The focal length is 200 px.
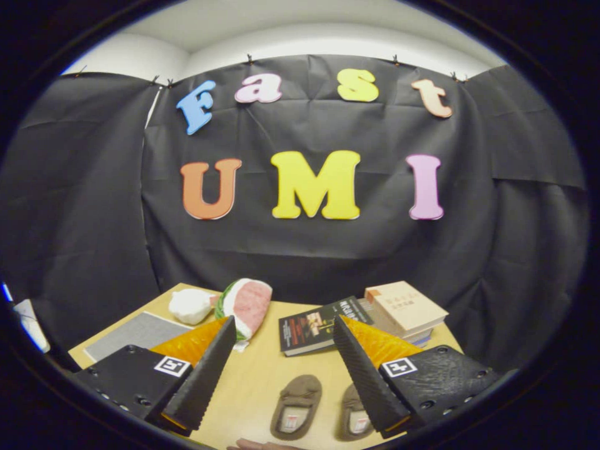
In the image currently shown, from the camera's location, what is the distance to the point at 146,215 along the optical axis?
2.954 feet

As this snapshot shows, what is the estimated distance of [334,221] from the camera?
794mm

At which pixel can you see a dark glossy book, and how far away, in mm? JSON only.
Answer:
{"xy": [319, 325], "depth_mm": 493}

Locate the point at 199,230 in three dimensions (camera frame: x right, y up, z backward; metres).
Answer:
(-0.483, -0.027, -0.881)

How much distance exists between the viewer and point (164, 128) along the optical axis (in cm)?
83.5

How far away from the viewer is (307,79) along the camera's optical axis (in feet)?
2.41

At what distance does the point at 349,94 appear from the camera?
0.72 metres

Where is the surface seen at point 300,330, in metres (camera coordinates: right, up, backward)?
(0.003, -0.337, -0.491)

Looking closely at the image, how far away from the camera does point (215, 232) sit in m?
0.87

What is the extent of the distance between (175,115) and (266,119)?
0.60m

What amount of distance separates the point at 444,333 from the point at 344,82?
1.26 m

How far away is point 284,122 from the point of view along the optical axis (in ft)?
2.54

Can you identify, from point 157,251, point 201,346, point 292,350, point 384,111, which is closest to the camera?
point 201,346

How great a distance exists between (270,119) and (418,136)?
2.207ft

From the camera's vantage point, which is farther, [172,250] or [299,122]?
[172,250]

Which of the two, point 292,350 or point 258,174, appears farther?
point 258,174

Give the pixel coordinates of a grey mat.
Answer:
(137, 334)

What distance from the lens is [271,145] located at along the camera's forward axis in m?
0.79

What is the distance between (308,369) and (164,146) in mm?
1290
